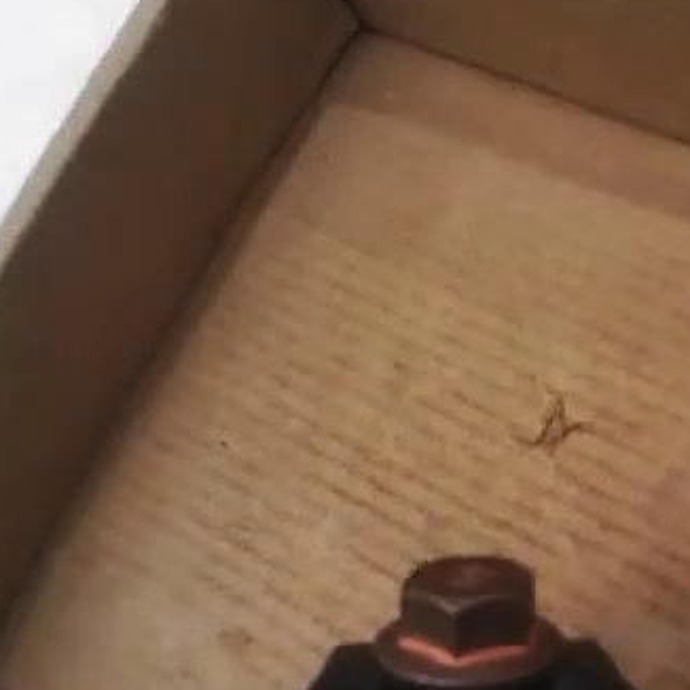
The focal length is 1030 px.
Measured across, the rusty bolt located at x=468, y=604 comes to 14 mm.
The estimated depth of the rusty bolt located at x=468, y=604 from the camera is 101 mm.
